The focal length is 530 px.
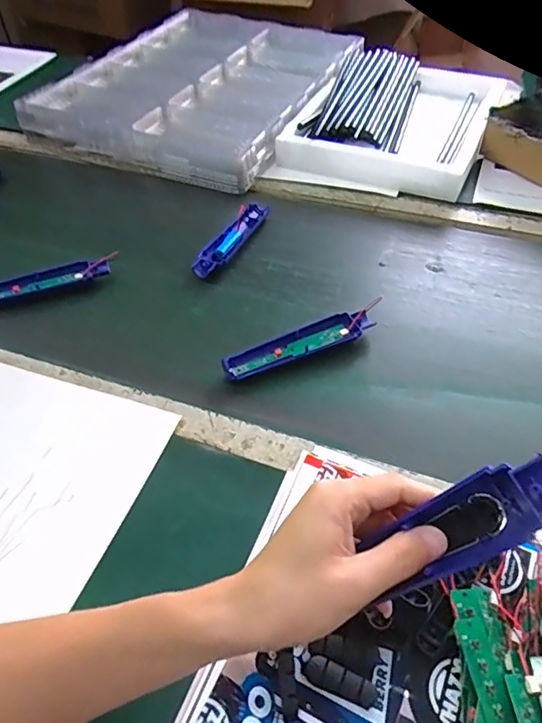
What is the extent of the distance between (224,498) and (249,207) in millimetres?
436

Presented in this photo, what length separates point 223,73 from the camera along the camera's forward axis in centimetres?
100.9

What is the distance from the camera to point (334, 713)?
0.341 metres

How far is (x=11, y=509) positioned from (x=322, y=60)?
105.1 centimetres

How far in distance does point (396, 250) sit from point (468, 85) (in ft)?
1.568

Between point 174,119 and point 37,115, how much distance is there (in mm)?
230

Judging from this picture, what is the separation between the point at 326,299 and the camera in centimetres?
62.2

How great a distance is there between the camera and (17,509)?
44.9cm

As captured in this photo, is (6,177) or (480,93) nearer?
(6,177)

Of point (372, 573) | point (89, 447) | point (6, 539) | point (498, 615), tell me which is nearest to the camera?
point (372, 573)

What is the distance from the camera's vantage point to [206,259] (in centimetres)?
66.3

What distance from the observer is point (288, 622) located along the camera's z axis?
268 millimetres

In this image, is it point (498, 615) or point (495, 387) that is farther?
point (495, 387)

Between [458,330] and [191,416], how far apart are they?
31.3 centimetres

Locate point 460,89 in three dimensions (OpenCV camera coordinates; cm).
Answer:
(34.5, -49.2, 95.6)

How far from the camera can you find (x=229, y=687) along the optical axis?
354mm

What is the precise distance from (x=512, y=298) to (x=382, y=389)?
0.211m

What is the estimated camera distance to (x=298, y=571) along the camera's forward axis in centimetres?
27.3

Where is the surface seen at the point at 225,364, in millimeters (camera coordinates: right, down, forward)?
(-46, 3, 542)

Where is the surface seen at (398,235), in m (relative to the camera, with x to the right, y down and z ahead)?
(0.176, -0.173, 0.724)

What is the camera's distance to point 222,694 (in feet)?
1.148

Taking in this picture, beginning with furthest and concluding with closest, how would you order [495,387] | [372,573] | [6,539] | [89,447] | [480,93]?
[480,93] → [495,387] → [89,447] → [6,539] → [372,573]
